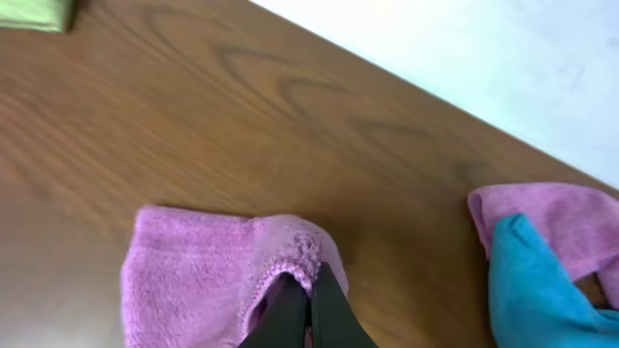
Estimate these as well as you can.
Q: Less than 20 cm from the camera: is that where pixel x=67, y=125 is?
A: no
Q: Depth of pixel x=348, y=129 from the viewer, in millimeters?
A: Roughly 375 mm from the viewpoint.
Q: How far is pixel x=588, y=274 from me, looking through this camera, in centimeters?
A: Depth: 32.0 cm.
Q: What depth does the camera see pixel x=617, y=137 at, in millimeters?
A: That's 376 mm.
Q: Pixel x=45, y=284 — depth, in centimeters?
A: Looks like 25.8 cm.
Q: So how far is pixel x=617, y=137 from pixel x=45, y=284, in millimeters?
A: approx 618 mm
